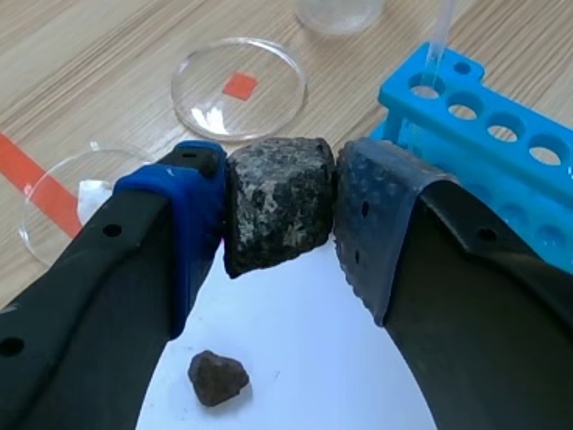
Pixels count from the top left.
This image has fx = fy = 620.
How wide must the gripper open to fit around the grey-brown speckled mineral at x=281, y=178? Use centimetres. 2.5
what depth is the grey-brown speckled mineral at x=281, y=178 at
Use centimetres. 13.5
